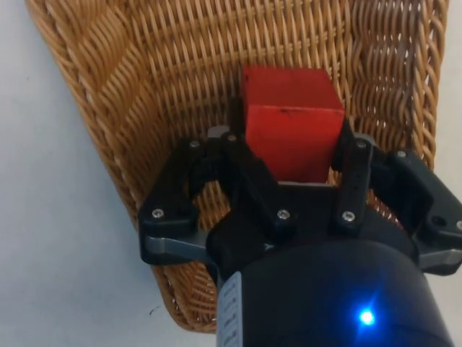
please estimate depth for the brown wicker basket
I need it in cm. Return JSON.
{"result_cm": 26.5}
